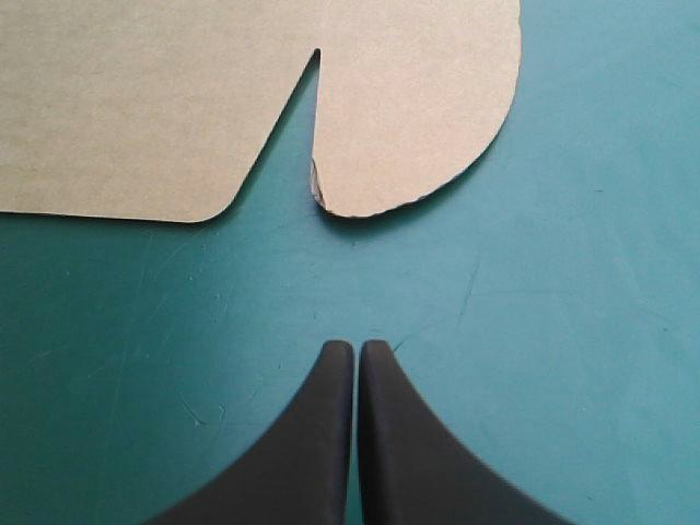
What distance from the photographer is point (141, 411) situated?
0.208 meters

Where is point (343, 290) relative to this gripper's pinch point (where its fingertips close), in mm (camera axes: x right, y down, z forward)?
(-3, -10, 100)

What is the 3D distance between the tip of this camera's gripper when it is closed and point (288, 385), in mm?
94

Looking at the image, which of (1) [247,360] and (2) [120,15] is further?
(2) [120,15]

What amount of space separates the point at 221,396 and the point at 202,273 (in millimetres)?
51

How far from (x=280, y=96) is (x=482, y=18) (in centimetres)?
10.9

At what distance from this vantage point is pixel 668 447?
7.76 inches

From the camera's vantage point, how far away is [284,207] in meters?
0.237

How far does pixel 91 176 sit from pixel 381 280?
138 millimetres

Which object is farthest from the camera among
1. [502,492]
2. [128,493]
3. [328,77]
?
[328,77]

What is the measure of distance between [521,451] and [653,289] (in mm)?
85

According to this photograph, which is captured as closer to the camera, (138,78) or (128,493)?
(128,493)

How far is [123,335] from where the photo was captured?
0.219 m

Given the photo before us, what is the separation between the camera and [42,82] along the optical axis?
0.263 meters

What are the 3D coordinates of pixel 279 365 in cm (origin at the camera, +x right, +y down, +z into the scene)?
(-2.7, 5.1, 21.2)

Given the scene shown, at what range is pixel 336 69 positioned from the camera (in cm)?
26.3

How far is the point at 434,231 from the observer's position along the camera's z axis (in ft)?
0.757

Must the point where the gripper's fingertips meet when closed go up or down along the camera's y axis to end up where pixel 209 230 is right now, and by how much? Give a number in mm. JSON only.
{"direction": "up", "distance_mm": 35}

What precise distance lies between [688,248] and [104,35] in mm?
287

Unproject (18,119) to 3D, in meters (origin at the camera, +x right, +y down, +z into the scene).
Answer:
(-0.155, -0.055, 0.256)

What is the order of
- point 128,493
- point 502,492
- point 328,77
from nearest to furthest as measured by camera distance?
point 502,492 → point 128,493 → point 328,77

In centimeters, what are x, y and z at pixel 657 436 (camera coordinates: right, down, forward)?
(11.3, 7.3, 19.9)

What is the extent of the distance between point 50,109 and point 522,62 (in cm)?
22.5

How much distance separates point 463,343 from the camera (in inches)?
8.39

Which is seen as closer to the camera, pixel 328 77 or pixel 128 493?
pixel 128 493

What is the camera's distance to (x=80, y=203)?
0.239m

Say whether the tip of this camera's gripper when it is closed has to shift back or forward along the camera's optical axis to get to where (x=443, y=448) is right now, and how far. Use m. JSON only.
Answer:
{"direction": "back", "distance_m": 0.045}
